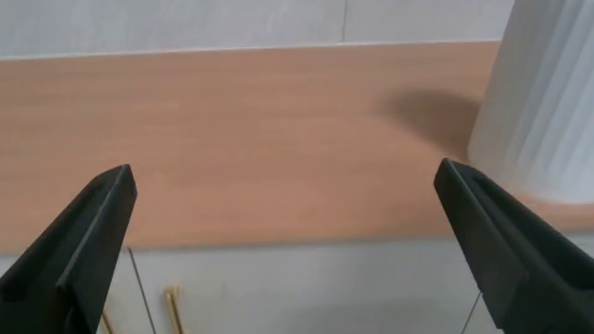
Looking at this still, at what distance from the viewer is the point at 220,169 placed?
1.553 feet

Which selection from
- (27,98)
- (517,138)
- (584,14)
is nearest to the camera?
(584,14)

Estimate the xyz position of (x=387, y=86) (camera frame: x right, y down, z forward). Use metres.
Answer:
(0.151, -0.137, 0.720)

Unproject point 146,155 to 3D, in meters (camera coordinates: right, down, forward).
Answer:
(-0.190, -0.014, 0.495)

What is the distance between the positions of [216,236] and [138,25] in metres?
0.626

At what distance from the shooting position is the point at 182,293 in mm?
434

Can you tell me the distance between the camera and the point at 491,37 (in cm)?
97.2

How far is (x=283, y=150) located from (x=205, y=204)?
0.139 metres

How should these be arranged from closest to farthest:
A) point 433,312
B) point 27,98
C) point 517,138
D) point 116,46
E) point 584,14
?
1. point 584,14
2. point 517,138
3. point 433,312
4. point 27,98
5. point 116,46

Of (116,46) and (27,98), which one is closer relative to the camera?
(27,98)

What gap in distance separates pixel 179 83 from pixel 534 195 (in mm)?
553

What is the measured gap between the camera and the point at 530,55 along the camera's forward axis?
1.353 feet

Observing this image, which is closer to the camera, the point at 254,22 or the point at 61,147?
the point at 61,147

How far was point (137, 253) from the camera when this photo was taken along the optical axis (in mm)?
388

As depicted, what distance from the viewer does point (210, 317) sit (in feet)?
1.532

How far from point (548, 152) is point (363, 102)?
11.15 inches

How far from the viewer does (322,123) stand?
58.4 centimetres

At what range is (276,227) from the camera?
1.283 ft

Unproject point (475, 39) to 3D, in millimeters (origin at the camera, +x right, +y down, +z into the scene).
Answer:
(397, -286, 970)

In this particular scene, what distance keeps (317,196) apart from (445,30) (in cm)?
67.8

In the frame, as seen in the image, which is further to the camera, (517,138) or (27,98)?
(27,98)

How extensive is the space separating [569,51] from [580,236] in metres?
0.211

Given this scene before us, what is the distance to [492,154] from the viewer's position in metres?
0.470
